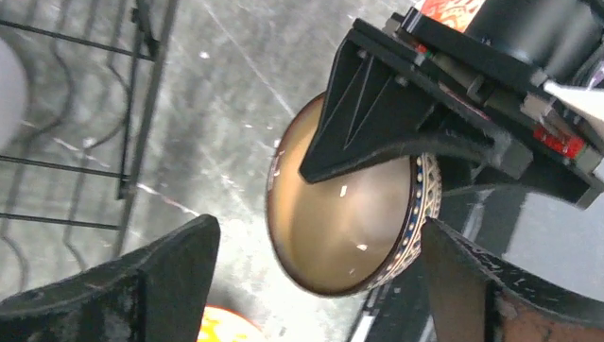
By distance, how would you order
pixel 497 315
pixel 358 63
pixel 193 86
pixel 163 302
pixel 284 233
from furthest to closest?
pixel 193 86 → pixel 284 233 → pixel 358 63 → pixel 163 302 → pixel 497 315

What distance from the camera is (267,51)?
361 millimetres

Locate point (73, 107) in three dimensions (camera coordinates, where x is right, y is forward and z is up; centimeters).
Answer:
(-16.9, 31.6, 4.7)

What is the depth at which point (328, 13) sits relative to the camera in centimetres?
38.2

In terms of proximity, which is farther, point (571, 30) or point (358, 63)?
point (358, 63)

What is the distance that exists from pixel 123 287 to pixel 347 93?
137 mm

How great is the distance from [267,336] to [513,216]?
272 mm

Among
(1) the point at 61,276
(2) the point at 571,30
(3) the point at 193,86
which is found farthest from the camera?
(3) the point at 193,86

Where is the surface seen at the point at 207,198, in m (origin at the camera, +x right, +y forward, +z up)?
(-0.075, 0.332, -0.022)

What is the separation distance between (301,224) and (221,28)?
214 mm

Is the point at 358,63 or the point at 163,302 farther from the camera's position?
the point at 358,63

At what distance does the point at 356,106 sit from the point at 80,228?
231 mm

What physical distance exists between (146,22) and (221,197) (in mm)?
145

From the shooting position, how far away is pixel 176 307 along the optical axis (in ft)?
0.37

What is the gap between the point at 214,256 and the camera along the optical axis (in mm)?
147

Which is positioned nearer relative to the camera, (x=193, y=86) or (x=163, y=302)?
(x=163, y=302)

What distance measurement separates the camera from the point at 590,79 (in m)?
0.16

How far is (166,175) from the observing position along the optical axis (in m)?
0.33

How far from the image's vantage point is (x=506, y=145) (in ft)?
0.40

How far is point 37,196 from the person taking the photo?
30.2 centimetres

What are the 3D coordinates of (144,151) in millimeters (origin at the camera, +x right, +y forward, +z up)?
(-121, 325, 15)

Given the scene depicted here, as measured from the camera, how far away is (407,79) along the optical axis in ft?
0.55

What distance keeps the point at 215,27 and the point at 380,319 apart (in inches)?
11.42
